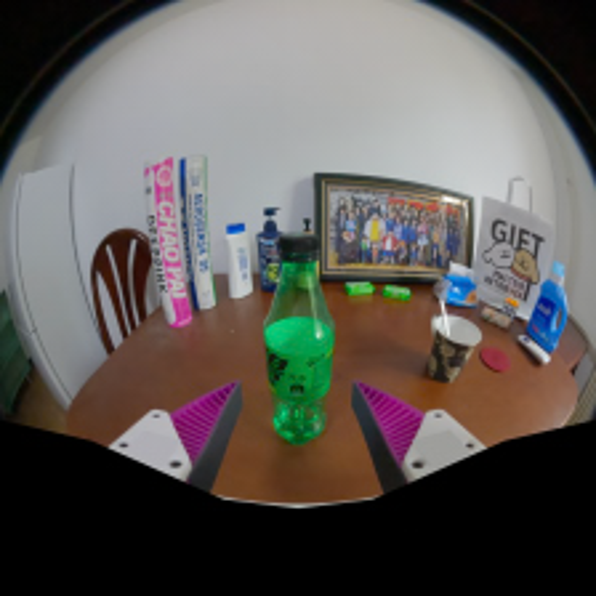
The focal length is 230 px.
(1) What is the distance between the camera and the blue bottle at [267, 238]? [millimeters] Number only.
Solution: 618
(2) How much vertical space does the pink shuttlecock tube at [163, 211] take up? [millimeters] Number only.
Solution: 363
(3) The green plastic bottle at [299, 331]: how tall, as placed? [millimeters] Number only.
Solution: 243
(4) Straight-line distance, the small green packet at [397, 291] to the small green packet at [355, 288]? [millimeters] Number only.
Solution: 128
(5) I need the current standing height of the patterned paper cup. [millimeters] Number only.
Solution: 90
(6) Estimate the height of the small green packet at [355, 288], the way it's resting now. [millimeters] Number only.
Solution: 25
